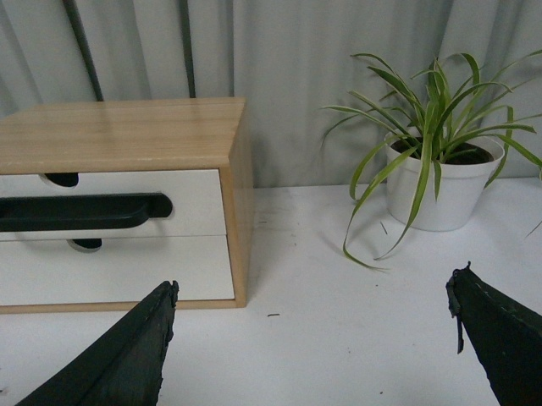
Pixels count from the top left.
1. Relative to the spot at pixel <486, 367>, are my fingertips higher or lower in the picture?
Higher.
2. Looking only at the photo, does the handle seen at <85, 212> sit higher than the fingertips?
Yes.
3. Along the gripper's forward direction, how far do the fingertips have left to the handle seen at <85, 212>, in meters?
0.204 m.
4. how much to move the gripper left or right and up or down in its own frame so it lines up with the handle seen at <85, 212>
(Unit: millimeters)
Left 190 mm, down 99 mm.
